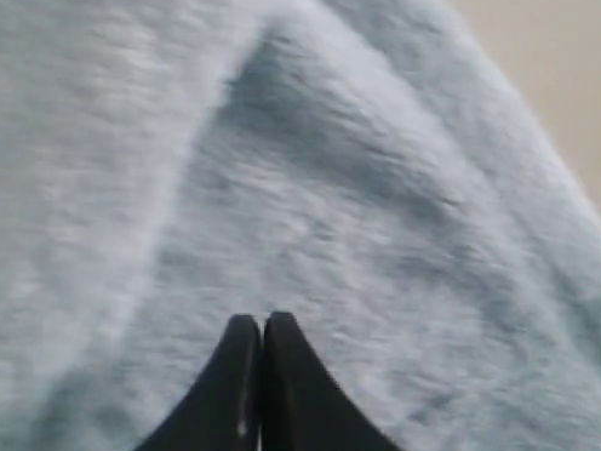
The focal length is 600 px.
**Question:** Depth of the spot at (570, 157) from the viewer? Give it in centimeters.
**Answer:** Maybe 14.2 cm.

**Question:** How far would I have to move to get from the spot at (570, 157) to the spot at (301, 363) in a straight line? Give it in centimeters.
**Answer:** It's about 8.6 cm.

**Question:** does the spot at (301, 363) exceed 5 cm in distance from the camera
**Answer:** Yes

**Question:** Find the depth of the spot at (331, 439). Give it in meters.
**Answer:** Close to 0.076 m.

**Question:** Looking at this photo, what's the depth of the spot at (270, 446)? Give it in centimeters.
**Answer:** Its depth is about 10.0 cm.

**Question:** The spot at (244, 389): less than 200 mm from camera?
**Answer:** Yes

